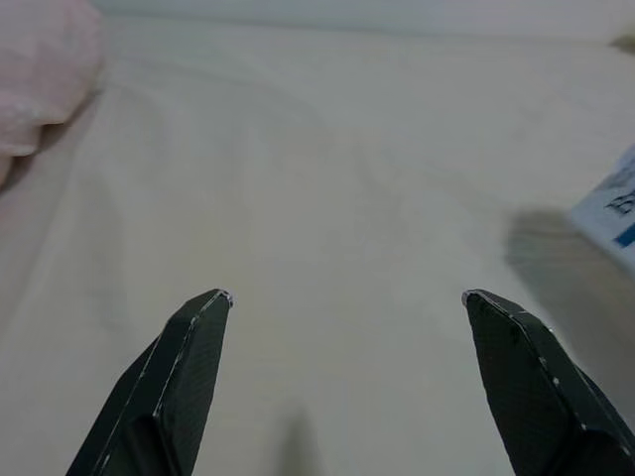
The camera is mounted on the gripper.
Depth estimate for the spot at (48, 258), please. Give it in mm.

Roughly 286 mm.

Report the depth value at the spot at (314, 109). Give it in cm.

That's 46.5 cm.

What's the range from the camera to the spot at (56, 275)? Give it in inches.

10.9 in.

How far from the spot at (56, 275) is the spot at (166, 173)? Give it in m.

My estimate is 0.125 m.

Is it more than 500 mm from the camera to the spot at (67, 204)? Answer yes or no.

No.

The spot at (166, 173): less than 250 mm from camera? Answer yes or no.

No.

